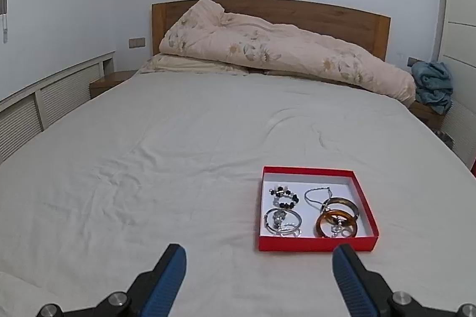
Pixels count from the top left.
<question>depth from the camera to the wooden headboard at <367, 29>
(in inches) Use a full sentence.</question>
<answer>The camera is separated from the wooden headboard at <367, 29> by 61.6in.</answer>
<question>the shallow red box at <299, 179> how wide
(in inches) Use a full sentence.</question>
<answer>To fit around the shallow red box at <299, 179>, the fingers should spread 8.5in.</answer>
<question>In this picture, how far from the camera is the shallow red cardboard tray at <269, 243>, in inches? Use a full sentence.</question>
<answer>Looking through the camera, the shallow red cardboard tray at <269, 243> is about 15.9in away.</answer>
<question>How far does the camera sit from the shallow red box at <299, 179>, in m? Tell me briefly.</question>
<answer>The shallow red box at <299, 179> sits 0.571m from the camera.</answer>
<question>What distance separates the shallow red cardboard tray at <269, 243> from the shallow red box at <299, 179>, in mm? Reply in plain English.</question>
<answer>Straight-line distance, the shallow red cardboard tray at <269, 243> to the shallow red box at <299, 179>: 209mm.</answer>
